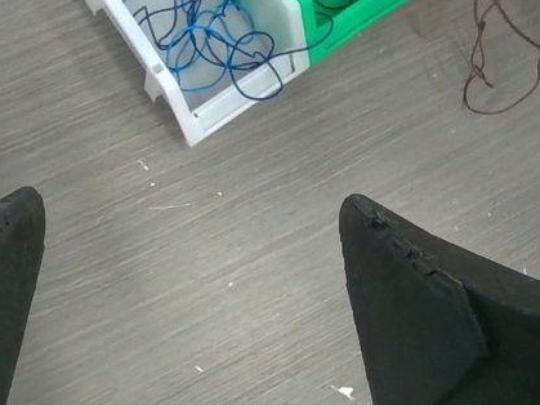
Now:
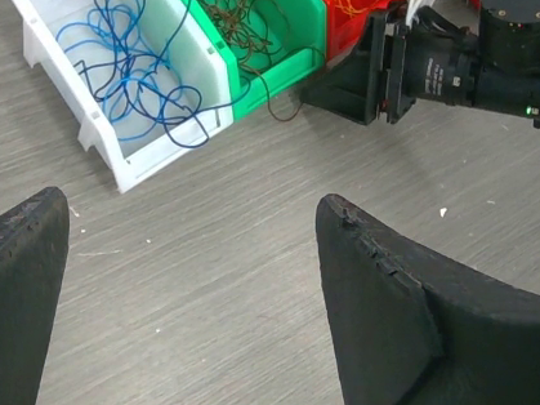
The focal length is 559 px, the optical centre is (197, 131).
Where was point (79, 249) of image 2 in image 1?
[148, 203]
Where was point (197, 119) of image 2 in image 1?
[271, 64]
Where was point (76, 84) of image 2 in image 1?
[136, 35]
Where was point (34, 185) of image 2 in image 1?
[102, 137]
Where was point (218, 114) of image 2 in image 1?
[293, 59]
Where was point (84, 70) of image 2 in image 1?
[146, 17]
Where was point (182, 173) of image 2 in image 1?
[255, 121]
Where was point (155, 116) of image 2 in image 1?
[224, 64]
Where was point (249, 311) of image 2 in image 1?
[326, 265]
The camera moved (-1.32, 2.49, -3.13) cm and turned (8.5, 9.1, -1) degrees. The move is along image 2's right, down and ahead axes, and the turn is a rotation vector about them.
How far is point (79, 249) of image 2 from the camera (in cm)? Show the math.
Match in image 1: (148, 203)
Lens distortion: small
With the camera's turn undone = (148, 203) rotated by (-8.5, -9.1, 1) degrees = (51, 291)
Disparity in y = 291 − 249 = 42 px
Pixels from centre = 291 − 131 = 160 px
Depth = (focal length × move down − pixels from centre × move ahead) / disparity = (559 × 2.49 − 160 × (-3.13)) / 42 = (1391.91 − (-500.8)) / 42 = 1892.71 / 42 = 45.1 cm
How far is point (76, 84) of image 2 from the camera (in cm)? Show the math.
Match in image 1: (136, 35)
Lens distortion: small
With the camera's turn undone = (136, 35) rotated by (-8.5, -9.1, 1) degrees = (46, 116)
Disparity in y = 116 − 84 = 32 px
Pixels from centre = 116 − 131 = -15 px
Depth = (focal length × move down − pixels from centre × move ahead) / disparity = (559 × 2.49 − (-15) × (-3.13)) / 32 = (1391.91 − 46.95) / 32 = 1344.96 / 32 = 42.0 cm
